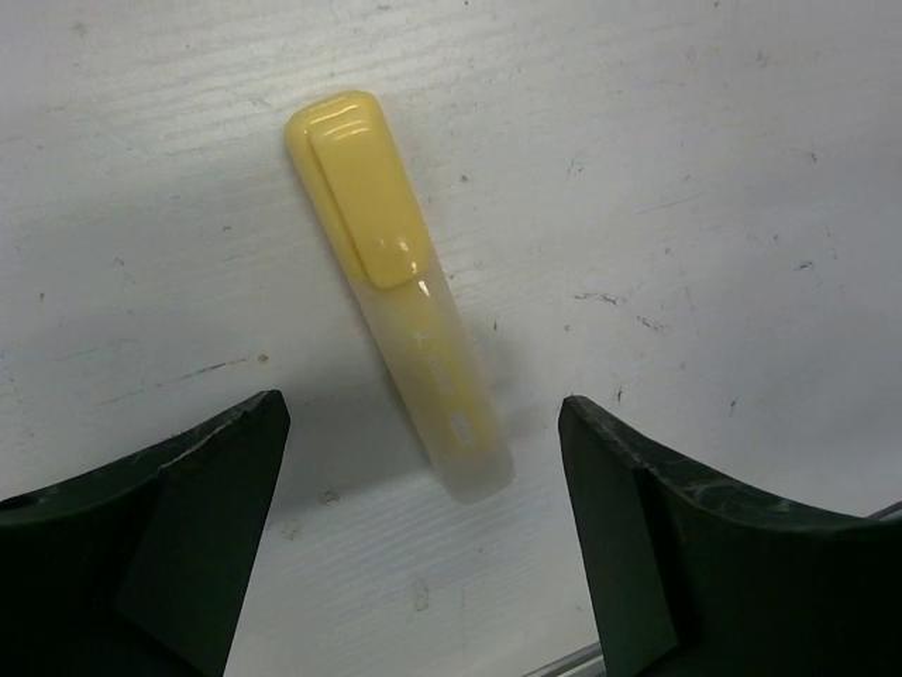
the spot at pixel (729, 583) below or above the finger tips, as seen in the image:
below
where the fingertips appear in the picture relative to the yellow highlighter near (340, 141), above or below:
below
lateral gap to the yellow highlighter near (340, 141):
left: 1.9 cm
